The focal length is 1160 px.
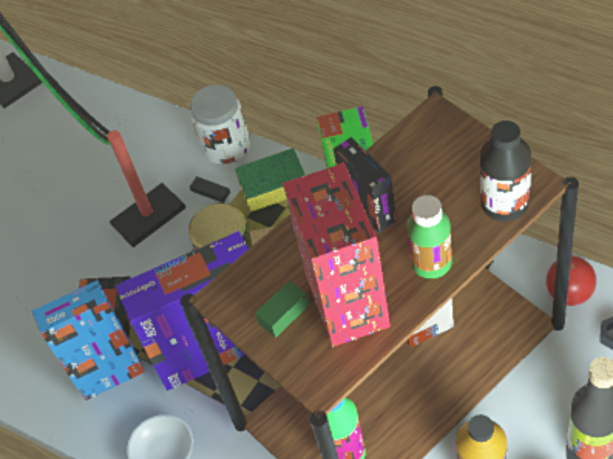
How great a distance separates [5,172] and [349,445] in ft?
2.530

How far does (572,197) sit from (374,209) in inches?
9.14

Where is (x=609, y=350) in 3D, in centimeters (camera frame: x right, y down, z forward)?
(40.5, 16.1, 153.6)

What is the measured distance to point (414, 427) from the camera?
1.500 meters

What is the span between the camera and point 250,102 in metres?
2.862

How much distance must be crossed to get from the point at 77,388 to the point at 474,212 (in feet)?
2.001

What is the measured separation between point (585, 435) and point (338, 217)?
0.459 meters

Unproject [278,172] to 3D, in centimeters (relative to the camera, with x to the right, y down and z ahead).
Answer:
(-4.1, -8.5, 173.2)

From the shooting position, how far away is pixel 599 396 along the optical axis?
1.292 metres

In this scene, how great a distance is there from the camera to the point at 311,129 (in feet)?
9.150

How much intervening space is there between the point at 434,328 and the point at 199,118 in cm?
47.4

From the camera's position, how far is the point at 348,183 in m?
1.132

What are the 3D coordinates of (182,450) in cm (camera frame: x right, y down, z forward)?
(-16.3, 29.1, 153.3)

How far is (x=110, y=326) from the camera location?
1.498m

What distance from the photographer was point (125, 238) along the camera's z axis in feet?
5.703

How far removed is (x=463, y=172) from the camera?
1.332 m

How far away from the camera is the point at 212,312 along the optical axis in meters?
1.270
